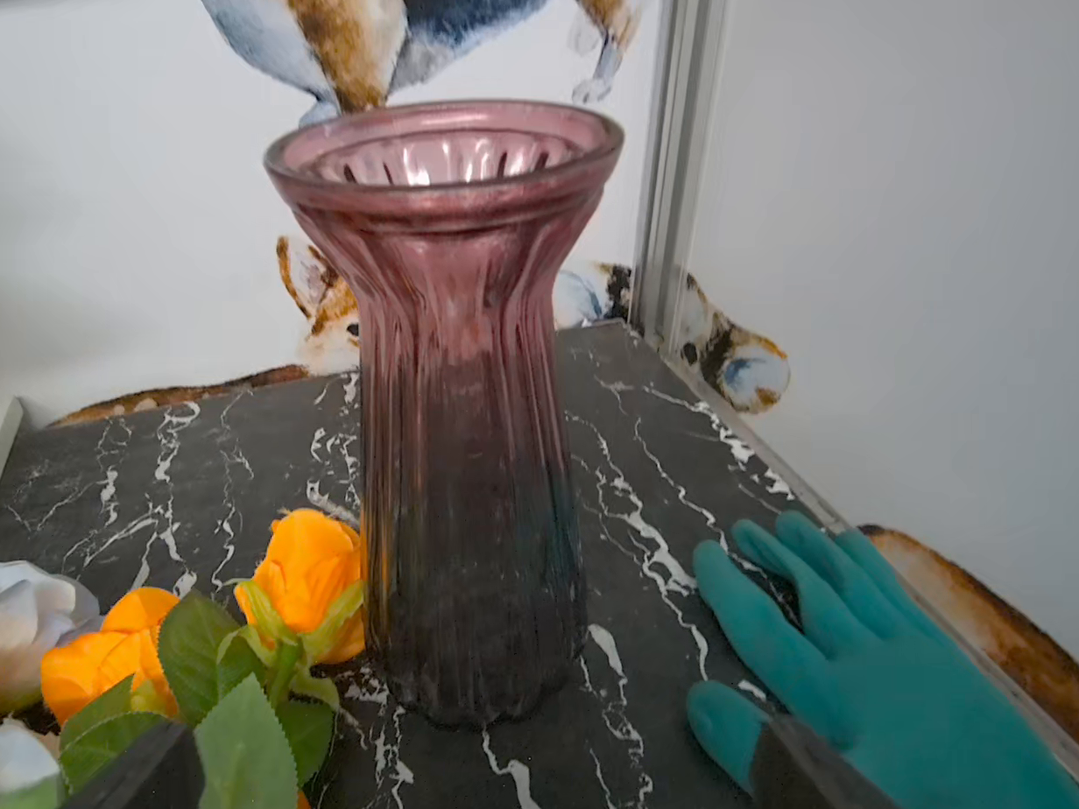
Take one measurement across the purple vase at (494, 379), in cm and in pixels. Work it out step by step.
Real span ≈ 21.5 cm
Edges: (434, 102), (561, 680)
Span in the image = √((561 − 434)² + (680 − 102)²) = 592 px
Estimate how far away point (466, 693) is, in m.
0.237
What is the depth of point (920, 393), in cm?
32.7
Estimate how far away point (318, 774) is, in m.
0.245
